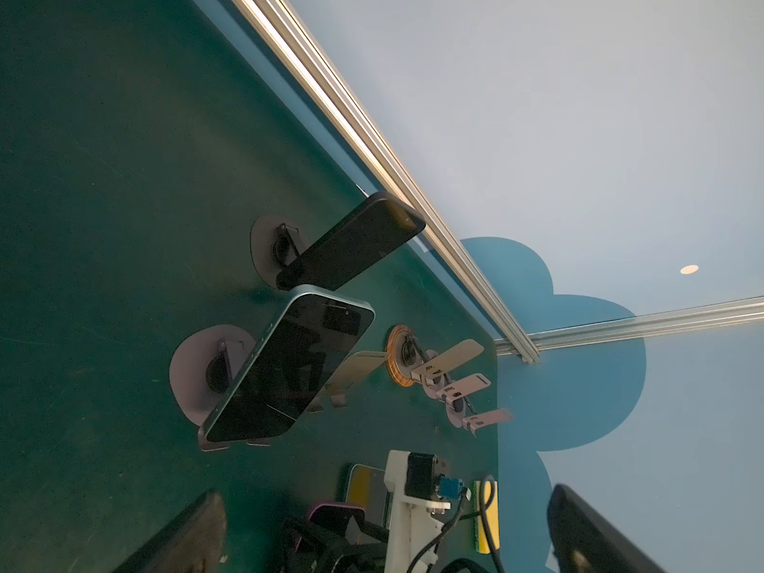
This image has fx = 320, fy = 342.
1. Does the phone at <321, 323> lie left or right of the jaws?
Left.
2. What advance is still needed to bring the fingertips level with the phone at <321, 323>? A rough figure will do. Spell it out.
Twelve centimetres.
